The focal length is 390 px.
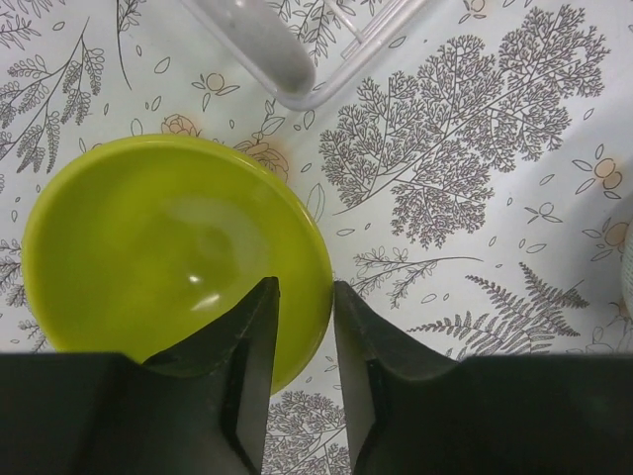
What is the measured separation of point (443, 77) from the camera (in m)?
0.170

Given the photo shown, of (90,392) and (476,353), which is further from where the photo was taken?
(476,353)

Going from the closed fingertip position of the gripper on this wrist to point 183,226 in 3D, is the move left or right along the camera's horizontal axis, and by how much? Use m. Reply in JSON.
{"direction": "left", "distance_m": 0.056}

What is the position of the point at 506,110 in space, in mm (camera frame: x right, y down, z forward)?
(90, -59, 175)

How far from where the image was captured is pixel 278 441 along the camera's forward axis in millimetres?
242

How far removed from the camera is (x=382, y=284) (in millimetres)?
204

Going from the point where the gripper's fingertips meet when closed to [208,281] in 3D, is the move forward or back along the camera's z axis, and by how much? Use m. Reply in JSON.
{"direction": "forward", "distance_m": 0.041}

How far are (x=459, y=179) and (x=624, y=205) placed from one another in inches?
3.38

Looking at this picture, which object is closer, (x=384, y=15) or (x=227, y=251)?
(x=384, y=15)

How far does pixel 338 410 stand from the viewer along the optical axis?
233 mm

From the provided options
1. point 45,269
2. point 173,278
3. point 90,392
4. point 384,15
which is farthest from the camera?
point 173,278

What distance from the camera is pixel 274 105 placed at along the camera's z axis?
0.569 ft

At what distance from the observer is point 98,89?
0.171 meters

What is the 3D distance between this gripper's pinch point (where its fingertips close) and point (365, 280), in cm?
6.3

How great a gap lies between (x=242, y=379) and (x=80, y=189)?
4.15 inches

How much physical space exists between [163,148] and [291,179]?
0.065 meters

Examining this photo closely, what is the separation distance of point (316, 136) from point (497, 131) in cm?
8.4

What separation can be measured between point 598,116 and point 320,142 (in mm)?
128

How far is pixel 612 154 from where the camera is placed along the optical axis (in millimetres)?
182

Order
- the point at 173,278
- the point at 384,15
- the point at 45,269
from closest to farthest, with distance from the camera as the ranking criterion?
the point at 45,269 < the point at 384,15 < the point at 173,278

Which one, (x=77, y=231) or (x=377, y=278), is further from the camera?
(x=377, y=278)

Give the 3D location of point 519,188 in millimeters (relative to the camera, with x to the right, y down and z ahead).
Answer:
(103, -26, 187)

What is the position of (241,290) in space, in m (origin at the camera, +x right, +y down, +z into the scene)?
(-0.033, 0.024, 0.191)

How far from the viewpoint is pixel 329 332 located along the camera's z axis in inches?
8.47

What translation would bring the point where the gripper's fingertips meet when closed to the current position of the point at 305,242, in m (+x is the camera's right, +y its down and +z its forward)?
(0.000, -0.017, 0.003)

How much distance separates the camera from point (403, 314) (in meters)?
0.211

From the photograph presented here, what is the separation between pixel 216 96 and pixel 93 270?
3.60 inches
